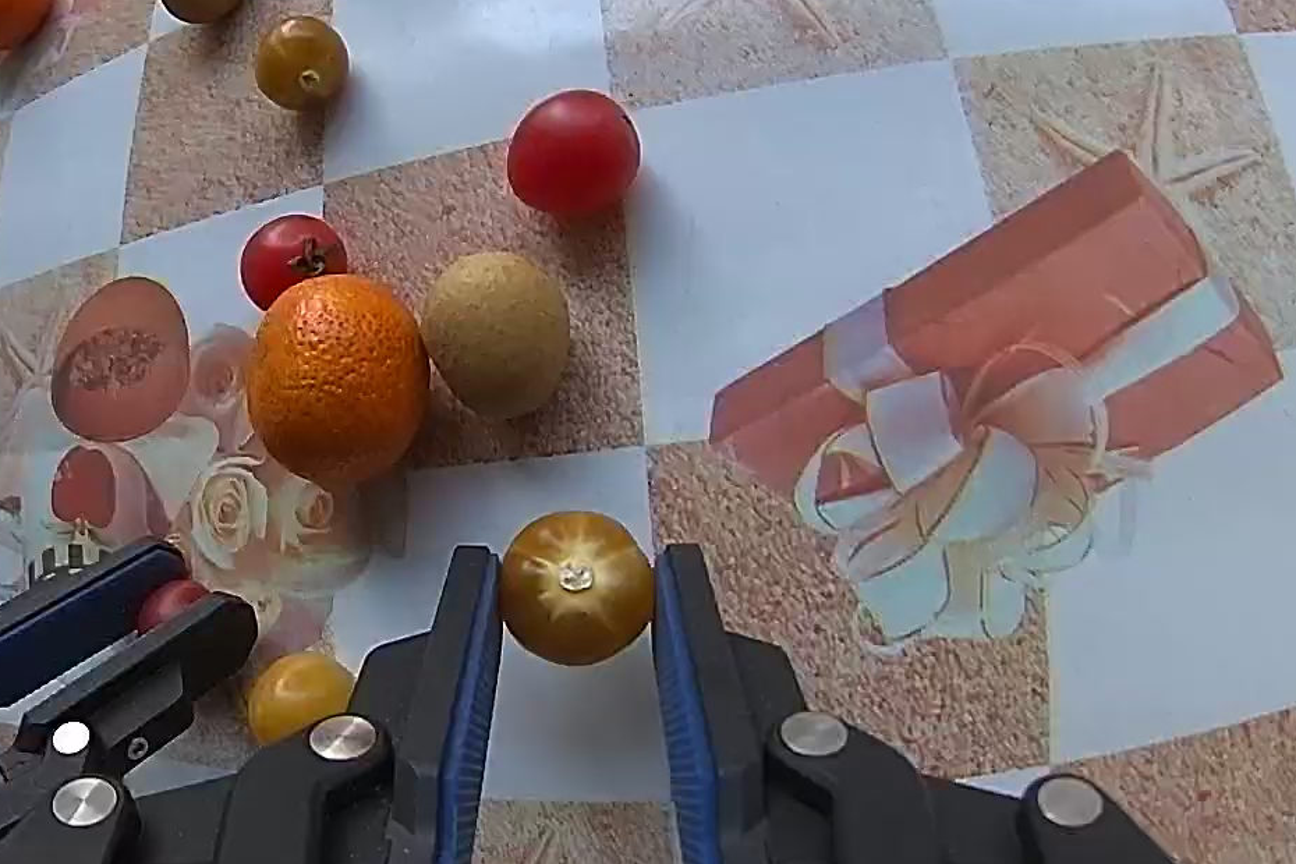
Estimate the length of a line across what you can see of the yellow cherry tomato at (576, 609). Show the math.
Real span ≈ 2.2 cm
Endpoints: (576, 512), (576, 664)
Apparent span = 664 - 512 = 152 px
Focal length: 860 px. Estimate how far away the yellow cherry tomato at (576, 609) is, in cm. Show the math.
Distance from the camera = focal length * real span / apparent span = 860 * 2.2 / 152 = 12.4 cm
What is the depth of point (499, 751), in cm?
14.6
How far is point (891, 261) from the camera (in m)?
0.14
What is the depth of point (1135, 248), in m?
0.13
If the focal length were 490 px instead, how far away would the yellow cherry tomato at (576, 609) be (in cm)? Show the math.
Distance from the camera = focal length * real span / apparent span = 490 * 2.2 / 152 = 7.1 cm
